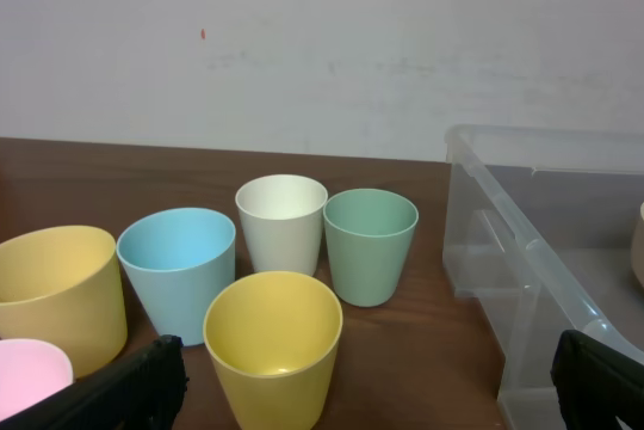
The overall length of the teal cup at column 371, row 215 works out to 10 centimetres.
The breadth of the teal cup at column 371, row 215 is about 7 centimetres.
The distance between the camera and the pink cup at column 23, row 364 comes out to 19 centimetres.
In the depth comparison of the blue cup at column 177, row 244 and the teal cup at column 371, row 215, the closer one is the blue cup.
